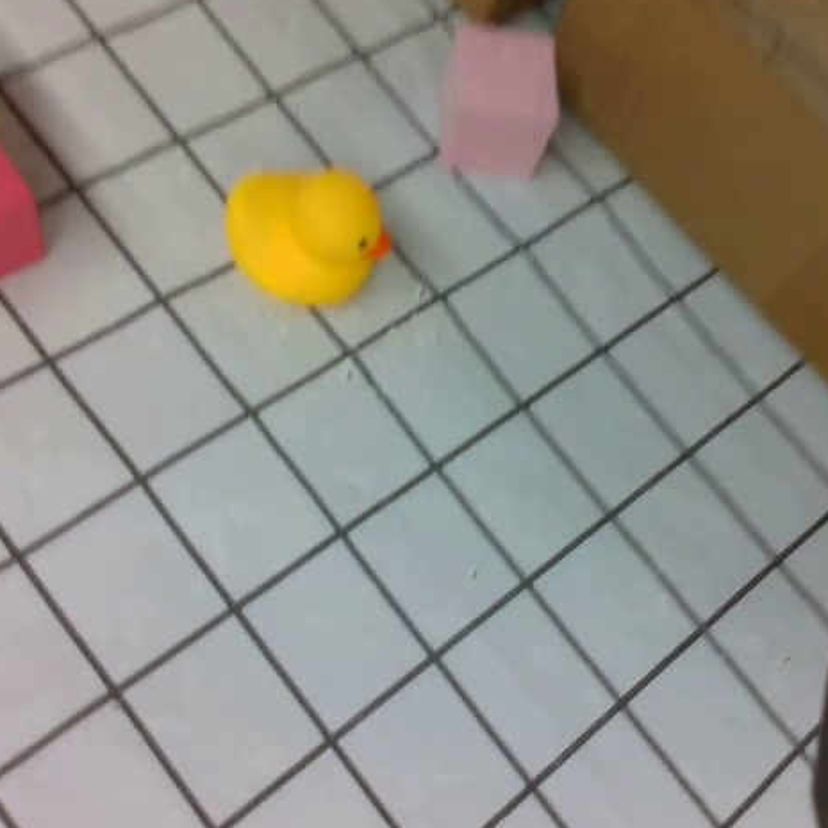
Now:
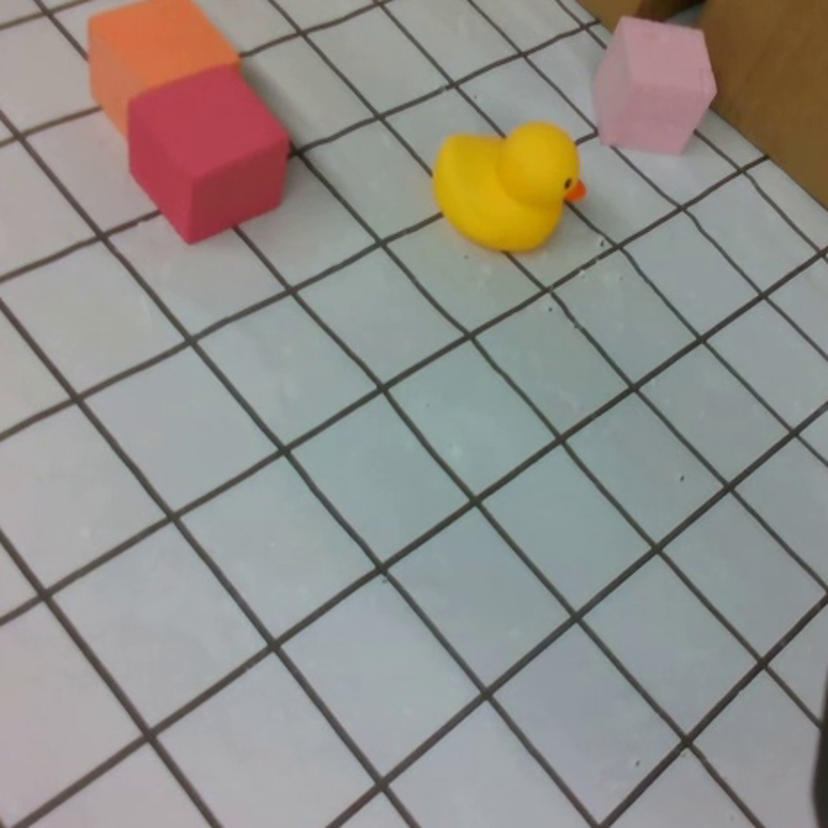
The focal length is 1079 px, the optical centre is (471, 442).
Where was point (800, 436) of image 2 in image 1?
[616, 519]
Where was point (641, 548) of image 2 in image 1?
[417, 657]
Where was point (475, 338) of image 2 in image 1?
[258, 414]
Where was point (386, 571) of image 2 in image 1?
[120, 695]
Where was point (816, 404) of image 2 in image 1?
[641, 480]
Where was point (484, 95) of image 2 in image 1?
[309, 110]
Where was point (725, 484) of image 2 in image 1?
[522, 579]
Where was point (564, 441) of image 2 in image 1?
[346, 534]
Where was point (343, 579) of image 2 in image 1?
[69, 706]
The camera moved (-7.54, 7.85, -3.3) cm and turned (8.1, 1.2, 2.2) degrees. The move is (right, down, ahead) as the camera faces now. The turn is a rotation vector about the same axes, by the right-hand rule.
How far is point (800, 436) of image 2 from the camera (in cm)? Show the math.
In image 1: (616, 519)
Lens distortion: small
Without the rotation = (616, 519) rotated by (-8.1, -1.2, -2.2) degrees = (602, 669)
Parallax in y = 669 - 436 = 233 px
Pixels from centre = 669 - 442 = 227 px
Depth = (focal length * move down - pixels from centre * move ahead) / parallax = (1079 * 7.85 - 227 * (-3.3)) / 233 = (8470.15 - (-749.1)) / 233 = 9219.25 / 233 = 39.6 cm
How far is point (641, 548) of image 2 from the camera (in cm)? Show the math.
In image 1: (417, 657)
Lens distortion: small
Without the rotation = (417, 657) rotated by (-8.1, -1.2, -2.2) degrees = (403, 824)
Parallax in y = 824 - 548 = 276 px
Pixels from centre = 824 - 442 = 382 px
Depth = (focal length * move down - pixels from centre * move ahead) / parallax = (1079 * 7.85 - 382 * (-3.3)) / 276 = (8470.15 - (-1260.6)) / 276 = 9730.75 / 276 = 35.3 cm
